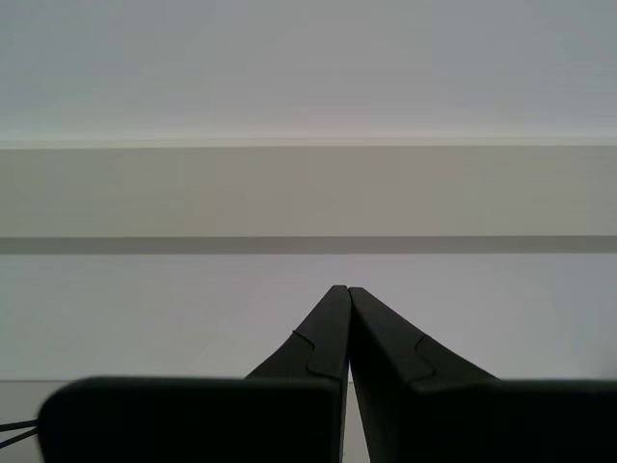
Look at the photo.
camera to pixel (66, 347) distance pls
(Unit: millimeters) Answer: 515 millimeters
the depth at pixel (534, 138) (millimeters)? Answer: 433 millimeters
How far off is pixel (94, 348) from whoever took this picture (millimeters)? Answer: 515 millimeters
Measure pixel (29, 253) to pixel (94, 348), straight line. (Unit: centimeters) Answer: 15.2 centimeters
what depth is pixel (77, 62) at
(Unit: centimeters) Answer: 42.3 centimeters
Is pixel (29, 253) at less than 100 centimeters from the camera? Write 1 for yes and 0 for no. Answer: 1
